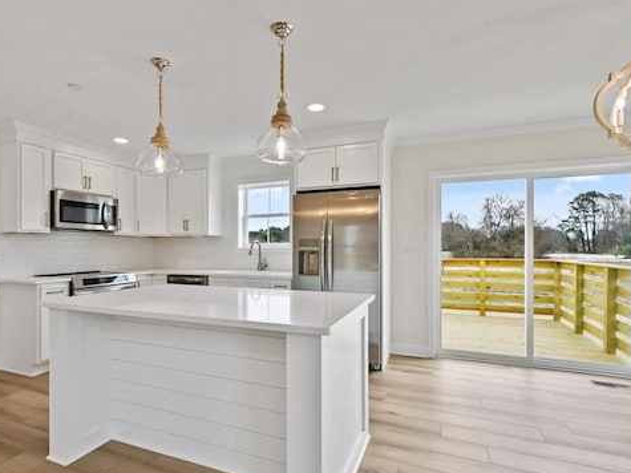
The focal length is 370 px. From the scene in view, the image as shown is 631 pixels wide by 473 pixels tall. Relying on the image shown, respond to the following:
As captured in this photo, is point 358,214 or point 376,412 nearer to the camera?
point 376,412

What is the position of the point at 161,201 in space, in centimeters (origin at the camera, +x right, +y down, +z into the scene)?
(-204, -47, 484)

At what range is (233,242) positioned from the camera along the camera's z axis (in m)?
4.92

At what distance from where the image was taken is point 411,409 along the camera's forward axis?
2734mm

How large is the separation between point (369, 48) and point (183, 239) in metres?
3.90

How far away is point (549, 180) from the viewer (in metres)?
3.73

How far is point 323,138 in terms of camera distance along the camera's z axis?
3.78 metres

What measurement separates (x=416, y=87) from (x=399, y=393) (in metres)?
2.38

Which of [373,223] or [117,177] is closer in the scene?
[373,223]

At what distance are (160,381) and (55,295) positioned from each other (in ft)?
6.94

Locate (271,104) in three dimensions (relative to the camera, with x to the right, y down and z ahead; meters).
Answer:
(-0.37, -1.09, 3.06)

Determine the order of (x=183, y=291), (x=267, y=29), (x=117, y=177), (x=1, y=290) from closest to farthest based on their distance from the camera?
(x=267, y=29) < (x=183, y=291) < (x=1, y=290) < (x=117, y=177)

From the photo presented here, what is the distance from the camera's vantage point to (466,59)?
2.37 meters

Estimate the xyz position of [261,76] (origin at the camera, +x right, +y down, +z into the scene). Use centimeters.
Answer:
(-38, -110, 255)

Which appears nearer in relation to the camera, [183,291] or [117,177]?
[183,291]

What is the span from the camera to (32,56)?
220 centimetres

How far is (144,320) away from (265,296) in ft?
2.30

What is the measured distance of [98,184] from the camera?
4227 millimetres

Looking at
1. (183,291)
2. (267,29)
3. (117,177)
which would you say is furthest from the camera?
(117,177)

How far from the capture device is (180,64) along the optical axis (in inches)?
92.7

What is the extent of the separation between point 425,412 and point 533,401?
2.93 feet

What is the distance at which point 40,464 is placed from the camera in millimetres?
1962

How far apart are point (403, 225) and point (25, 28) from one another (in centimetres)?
346
